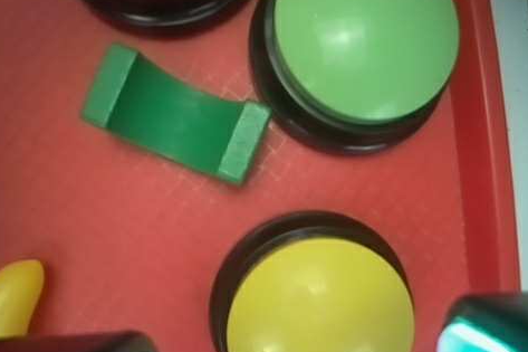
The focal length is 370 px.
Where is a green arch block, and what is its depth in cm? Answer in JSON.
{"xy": [174, 115], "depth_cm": 14.3}
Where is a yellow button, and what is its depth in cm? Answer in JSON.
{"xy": [318, 329], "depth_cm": 13.2}
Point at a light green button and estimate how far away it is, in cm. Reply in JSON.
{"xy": [365, 35], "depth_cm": 12.8}
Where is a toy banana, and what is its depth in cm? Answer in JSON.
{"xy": [8, 295], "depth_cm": 13.6}
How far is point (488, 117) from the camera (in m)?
0.159
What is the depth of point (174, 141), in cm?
14.3
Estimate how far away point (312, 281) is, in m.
0.132
